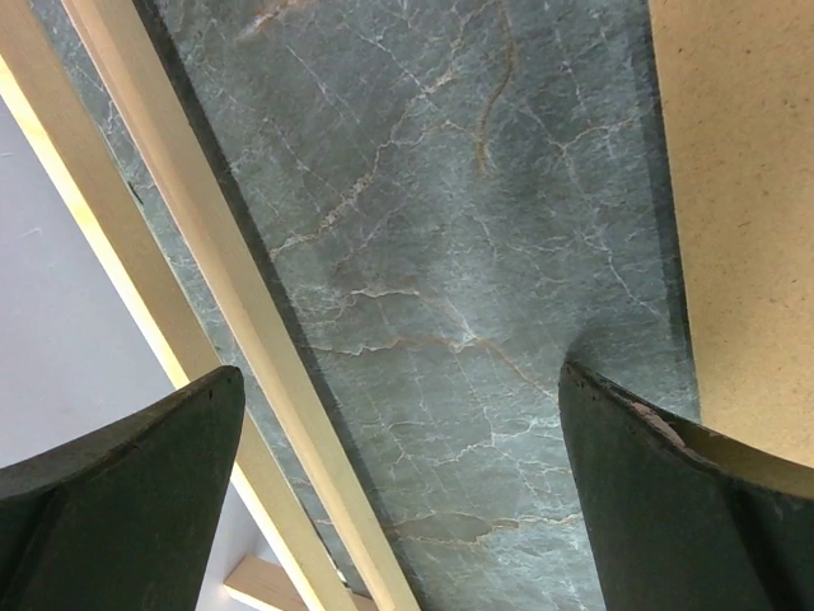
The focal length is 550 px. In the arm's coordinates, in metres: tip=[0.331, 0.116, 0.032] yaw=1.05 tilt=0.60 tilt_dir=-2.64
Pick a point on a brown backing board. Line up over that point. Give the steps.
Brown backing board: at (800, 83)
Spot straight below the gripper: (437, 332)
Error right in the image: about 0.068 m
Error up in the image: about 0.078 m
Image right, in the arm's axes = (cos(yaw), sin(yaw)) = (cos(1.05), sin(1.05)) = (0.498, 0.867)
Image up, in the arm's axes = (-sin(yaw), cos(yaw)) = (-0.867, 0.498)
Move = error right * image right + error up * image up = 0.068 * (0.498, 0.867) + 0.078 * (-0.867, 0.498) = (-0.034, 0.098) m
Goal = tip + move = (0.331, 0.116) + (-0.034, 0.098) = (0.297, 0.214) m
Length of the move = sqrt((-0.034)^2 + 0.098^2) = 0.104 m
Lined up before moving (within 0.02 m)? 0.104 >= 0.02, so no
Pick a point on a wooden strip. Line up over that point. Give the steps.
Wooden strip: at (193, 191)
Spot straight below the gripper: (437, 332)
Error right in the image: about -0.079 m
Error up in the image: about 0.034 m
Image right, in the arm's axes = (cos(yaw), sin(yaw)) = (cos(1.05), sin(1.05)) = (0.498, 0.867)
Image up, in the arm's axes = (-sin(yaw), cos(yaw)) = (-0.867, 0.498)
Move = error right * image right + error up * image up = -0.079 * (0.498, 0.867) + 0.034 * (-0.867, 0.498) = (-0.069, -0.052) m
Goal = tip + move = (0.331, 0.116) + (-0.069, -0.052) = (0.262, 0.064) m
Length of the move = sqrt((-0.069)^2 + (-0.052)^2) = 0.086 m
Lined up before moving (within 0.02 m)? 0.086 >= 0.02, so no
